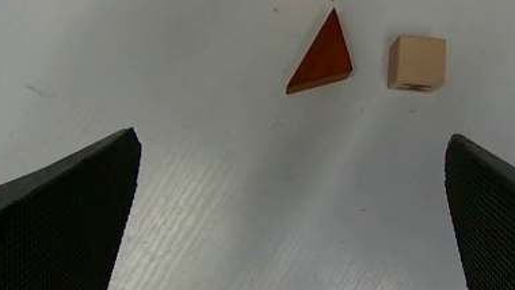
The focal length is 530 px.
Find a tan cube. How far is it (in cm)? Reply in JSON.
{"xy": [418, 63], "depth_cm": 32.5}
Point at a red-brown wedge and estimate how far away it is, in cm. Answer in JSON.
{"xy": [324, 56], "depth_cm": 32.3}
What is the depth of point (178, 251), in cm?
32.2
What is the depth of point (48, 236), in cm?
10.0
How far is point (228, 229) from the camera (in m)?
0.327
